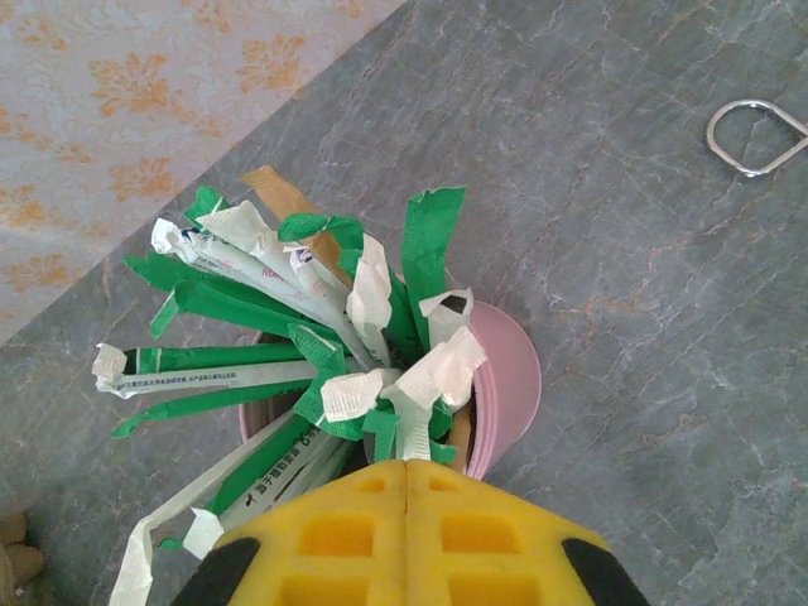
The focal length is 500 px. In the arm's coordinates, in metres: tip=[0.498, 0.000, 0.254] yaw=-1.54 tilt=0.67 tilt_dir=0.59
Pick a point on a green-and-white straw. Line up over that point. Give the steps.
Green-and-white straw: pixel (417, 404)
Spot straight below the gripper: (555, 390)
Gap right in the image ≈ -0.005 m
Gap up in the image ≈ 0.013 m, after correcting for the viewing angle (in raw pixels, the point is below the landing spot)
Image right, in the arm's axes = (cos(yaw), sin(yaw)) = (cos(-1.54), sin(-1.54)) = (0.031, -1.000)
Image up, in the arm's axes = (-sin(yaw), cos(yaw)) = (1.000, 0.031)
Move = gap right × image right + gap up × image up = -0.005 × (0.031, -1.000) + 0.013 × (1.000, 0.031) = (0.013, 0.005) m
New position = tip + move = (0.498, 0.000) + (0.013, 0.005) = (0.511, 0.005) m
Length of the move = √(0.013² + 0.005²) = 0.014 m
Lined up before the move (within 0.02 m)? 0.014 < 0.02, so yes
